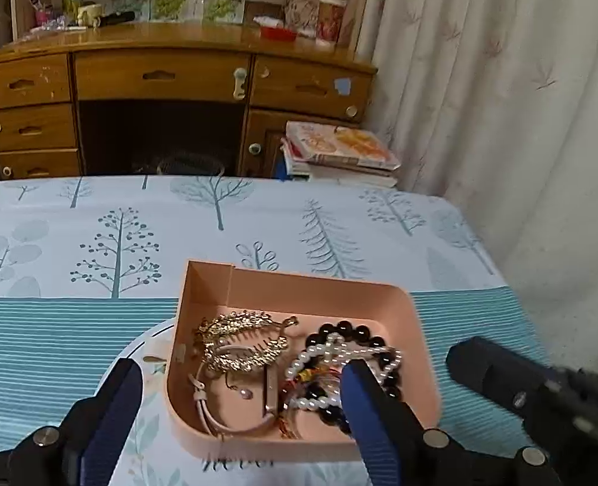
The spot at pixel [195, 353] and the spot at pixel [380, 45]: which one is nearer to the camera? the spot at pixel [195, 353]
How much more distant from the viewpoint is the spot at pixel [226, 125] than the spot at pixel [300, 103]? 22.5 centimetres
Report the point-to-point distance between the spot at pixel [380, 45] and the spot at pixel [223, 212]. 86.7 centimetres
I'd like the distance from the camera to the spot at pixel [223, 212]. 38.5 centimetres
